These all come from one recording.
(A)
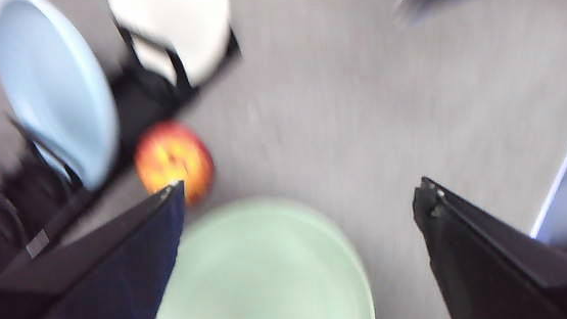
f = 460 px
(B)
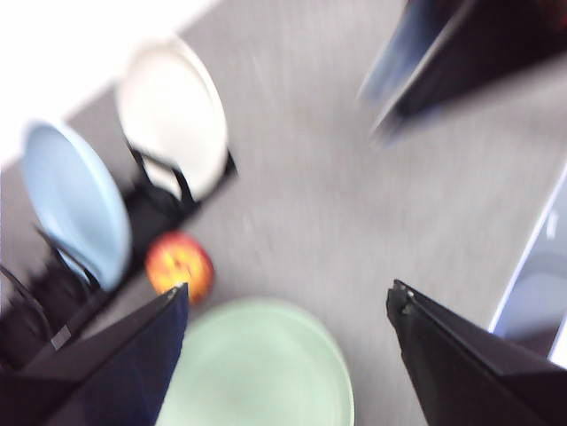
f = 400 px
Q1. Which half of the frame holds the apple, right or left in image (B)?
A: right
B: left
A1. B

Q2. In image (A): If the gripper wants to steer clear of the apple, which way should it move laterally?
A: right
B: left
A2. A

